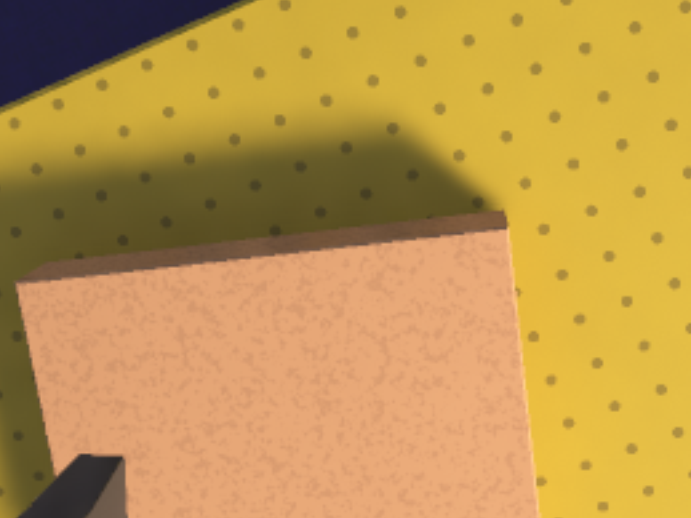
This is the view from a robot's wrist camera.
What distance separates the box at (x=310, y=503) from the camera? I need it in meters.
0.319
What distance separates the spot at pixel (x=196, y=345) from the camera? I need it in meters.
0.311
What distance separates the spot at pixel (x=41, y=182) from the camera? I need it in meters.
0.332
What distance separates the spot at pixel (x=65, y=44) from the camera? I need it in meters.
1.104
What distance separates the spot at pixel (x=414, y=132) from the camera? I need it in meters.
0.316
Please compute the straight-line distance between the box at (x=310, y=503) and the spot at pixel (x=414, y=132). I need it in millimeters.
119
